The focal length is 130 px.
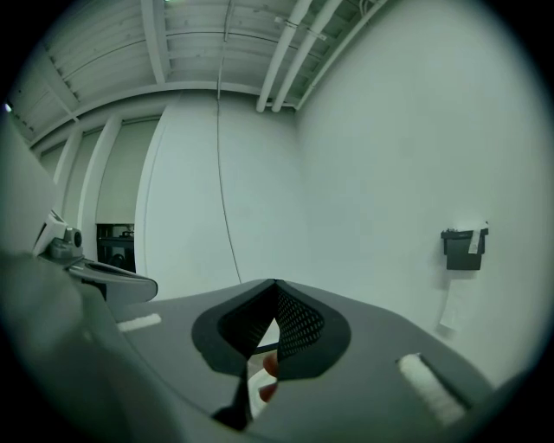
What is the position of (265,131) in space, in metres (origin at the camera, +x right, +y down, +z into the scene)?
(-0.132, -0.916, 1.223)

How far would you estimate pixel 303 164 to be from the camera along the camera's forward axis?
1255 mm

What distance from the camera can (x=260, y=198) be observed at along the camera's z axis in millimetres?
1111

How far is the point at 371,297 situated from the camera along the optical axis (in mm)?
587

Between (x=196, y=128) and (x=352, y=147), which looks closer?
(x=352, y=147)

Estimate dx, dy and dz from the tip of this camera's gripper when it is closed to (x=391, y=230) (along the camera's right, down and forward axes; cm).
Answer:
(56.1, 0.3, 41.2)

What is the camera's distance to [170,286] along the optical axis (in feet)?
2.555

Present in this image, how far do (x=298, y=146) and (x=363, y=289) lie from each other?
1.425 meters

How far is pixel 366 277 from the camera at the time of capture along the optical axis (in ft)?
2.092

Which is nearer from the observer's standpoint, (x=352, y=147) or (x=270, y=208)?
(x=352, y=147)

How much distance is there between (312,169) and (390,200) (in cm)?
75.1

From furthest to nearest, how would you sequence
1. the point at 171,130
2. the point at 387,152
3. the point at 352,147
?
the point at 171,130
the point at 352,147
the point at 387,152

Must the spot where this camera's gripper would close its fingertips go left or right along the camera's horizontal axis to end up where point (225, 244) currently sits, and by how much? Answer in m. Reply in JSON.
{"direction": "left", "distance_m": 0.401}

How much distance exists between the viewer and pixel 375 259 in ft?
1.965

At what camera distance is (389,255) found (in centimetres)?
52.5

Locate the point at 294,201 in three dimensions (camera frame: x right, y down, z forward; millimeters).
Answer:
(157, -169, 1211)

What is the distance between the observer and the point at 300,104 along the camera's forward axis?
113.0 centimetres

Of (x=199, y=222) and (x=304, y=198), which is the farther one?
(x=304, y=198)

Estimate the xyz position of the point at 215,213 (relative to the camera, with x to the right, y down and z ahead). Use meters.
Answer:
(-0.496, -0.046, 0.974)

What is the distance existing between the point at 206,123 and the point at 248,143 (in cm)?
49.6

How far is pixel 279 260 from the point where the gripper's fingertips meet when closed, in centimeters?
102.7

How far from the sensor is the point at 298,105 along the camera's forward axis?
1.164 metres

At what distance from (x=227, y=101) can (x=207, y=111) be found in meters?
0.274

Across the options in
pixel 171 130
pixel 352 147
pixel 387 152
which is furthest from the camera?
pixel 171 130

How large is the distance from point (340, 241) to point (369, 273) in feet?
0.924

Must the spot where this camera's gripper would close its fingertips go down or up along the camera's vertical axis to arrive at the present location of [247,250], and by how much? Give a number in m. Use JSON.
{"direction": "down", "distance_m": 0.198}

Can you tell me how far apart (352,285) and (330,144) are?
3.328 ft
